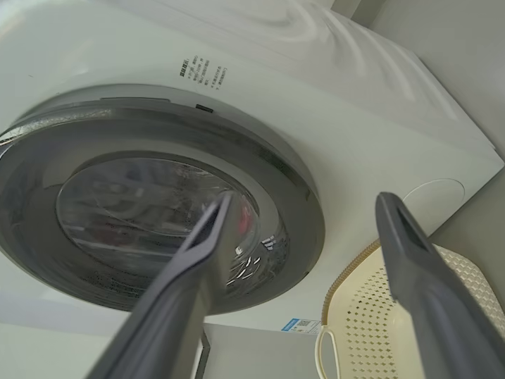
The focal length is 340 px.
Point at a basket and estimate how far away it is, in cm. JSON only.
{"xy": [367, 323], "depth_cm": 69.1}
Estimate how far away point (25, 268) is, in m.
0.529
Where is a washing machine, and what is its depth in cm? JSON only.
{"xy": [113, 84], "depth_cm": 39.7}
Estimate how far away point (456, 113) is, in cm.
62.5
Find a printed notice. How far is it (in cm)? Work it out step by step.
Pixel: (201, 70)
Edge pixels: (182, 63), (223, 80)
Span in pixels = sqrt((223 - 182)^2 + (80 - 63)^2) = 44 px
True span ≈ 4.8 cm
Distance from the camera = focal length * true span / span in pixels = 340 * 4.8 / 44 = 37.1 cm
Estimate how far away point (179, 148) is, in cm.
41.6
